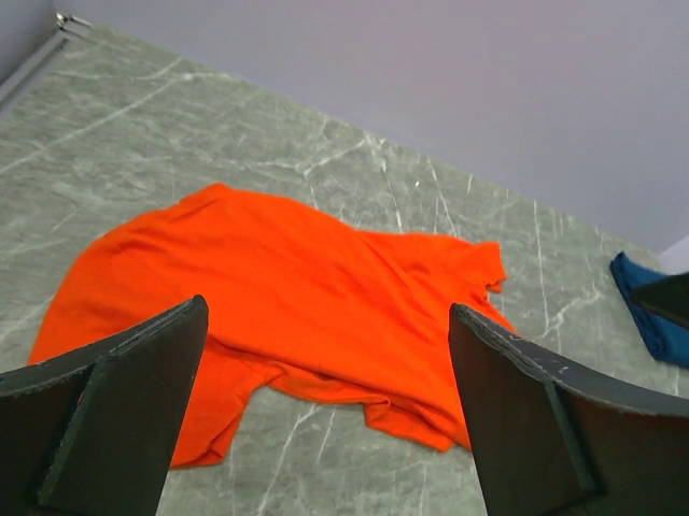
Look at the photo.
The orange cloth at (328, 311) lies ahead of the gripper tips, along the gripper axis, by 0.161 metres.
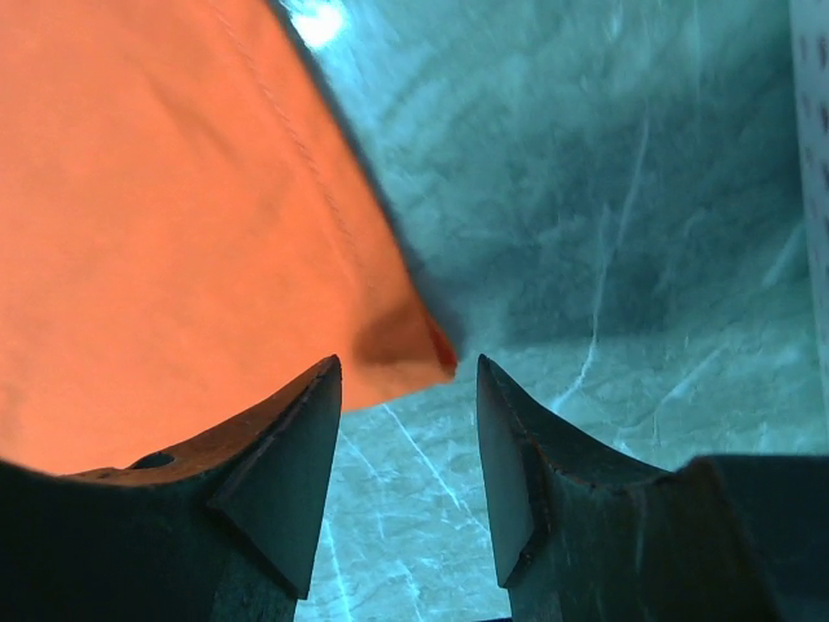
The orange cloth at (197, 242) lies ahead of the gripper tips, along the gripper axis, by 0.032 metres.
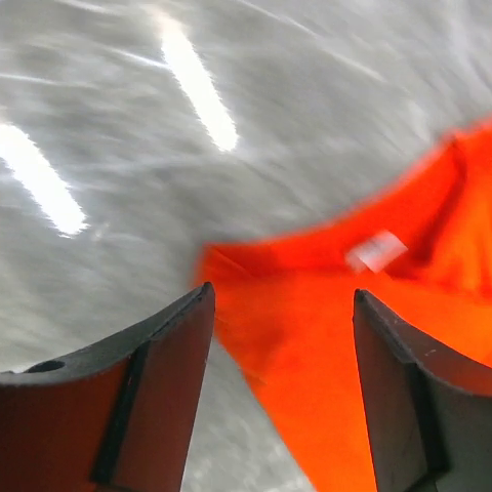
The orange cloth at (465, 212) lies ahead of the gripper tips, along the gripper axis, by 0.101 metres.
